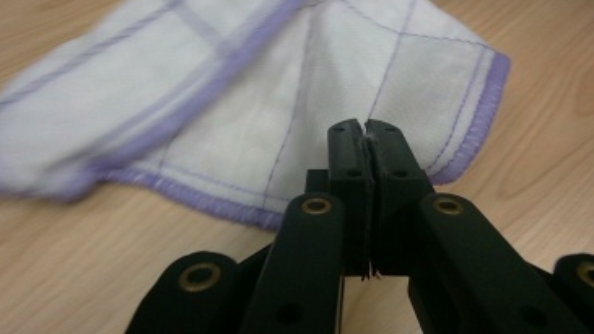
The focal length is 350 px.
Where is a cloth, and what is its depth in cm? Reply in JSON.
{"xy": [282, 38], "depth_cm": 16.6}
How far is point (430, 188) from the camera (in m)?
0.080
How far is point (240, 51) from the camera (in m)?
0.158
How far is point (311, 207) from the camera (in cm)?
7.5
